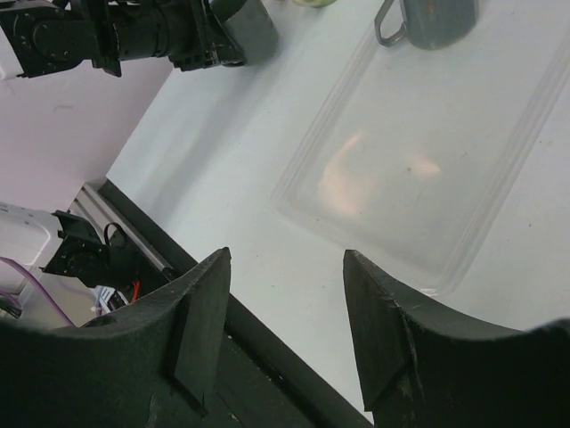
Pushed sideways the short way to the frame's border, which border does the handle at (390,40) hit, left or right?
right

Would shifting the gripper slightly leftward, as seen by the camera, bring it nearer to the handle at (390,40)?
no

